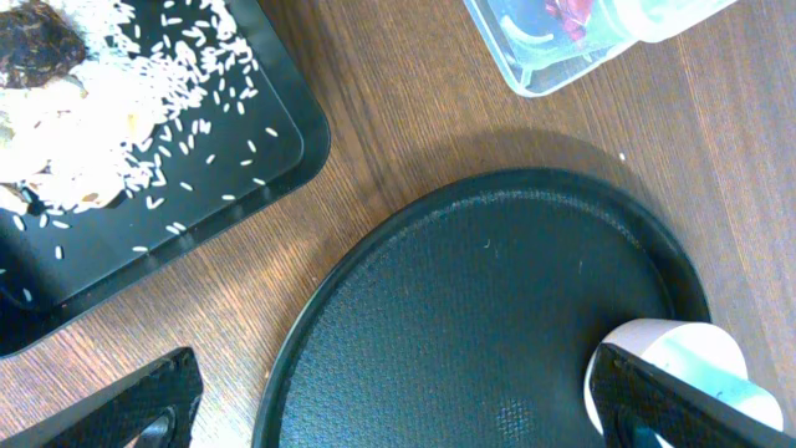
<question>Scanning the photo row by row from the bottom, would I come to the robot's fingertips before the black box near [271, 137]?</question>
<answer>Yes.</answer>
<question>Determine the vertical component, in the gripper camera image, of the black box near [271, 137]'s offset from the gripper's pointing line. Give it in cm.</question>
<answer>1.7cm up.</answer>
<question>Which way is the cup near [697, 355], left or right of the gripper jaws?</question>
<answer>Right.</answer>
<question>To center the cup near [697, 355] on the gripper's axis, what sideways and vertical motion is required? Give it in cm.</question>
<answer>20.7cm right and 13.1cm down.</answer>
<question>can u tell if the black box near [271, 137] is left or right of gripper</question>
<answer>Left.</answer>
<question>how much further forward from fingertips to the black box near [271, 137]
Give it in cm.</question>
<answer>15.5cm.</answer>
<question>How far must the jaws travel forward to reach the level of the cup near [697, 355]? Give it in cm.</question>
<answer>14.0cm.</answer>
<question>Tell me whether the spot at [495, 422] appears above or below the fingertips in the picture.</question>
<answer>Below.</answer>
